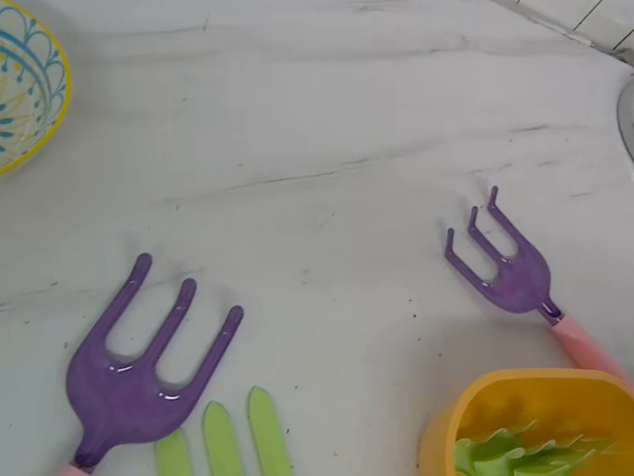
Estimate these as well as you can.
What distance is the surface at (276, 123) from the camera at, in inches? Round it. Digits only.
16
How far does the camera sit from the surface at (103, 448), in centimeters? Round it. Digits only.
32
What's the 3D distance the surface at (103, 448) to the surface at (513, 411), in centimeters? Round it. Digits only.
25
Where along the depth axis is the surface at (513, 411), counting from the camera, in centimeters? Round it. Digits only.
36
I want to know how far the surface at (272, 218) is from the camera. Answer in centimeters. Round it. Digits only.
39
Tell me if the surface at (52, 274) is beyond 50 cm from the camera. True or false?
False
